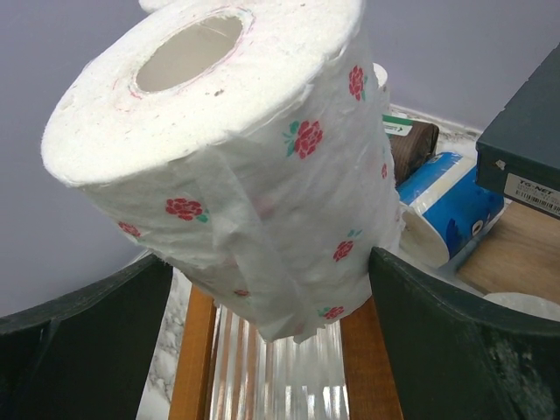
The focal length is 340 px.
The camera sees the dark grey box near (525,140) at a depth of 167mm.
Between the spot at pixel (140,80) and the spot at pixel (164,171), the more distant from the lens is the spot at pixel (140,80).
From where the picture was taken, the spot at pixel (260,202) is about 91mm away.
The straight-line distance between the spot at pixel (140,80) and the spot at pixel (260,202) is 57mm.
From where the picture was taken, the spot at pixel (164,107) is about 88mm away.
